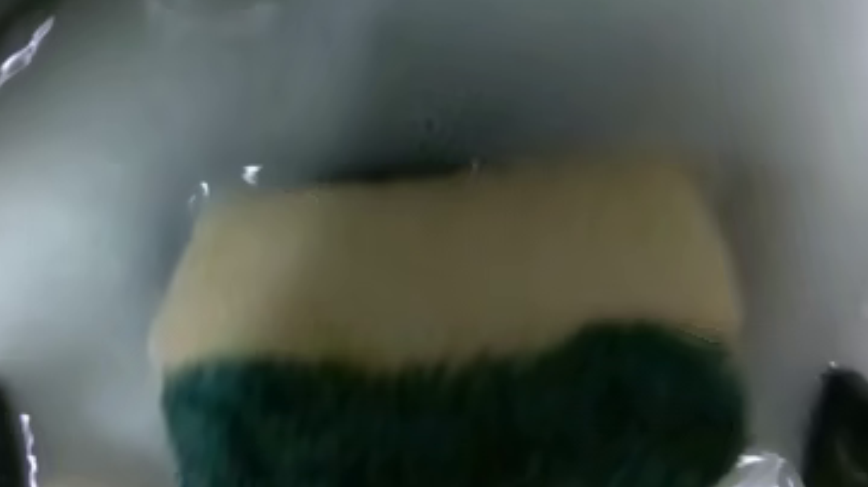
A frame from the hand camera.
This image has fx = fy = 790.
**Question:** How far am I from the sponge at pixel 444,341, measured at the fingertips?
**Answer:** Estimated at 3.4 centimeters.

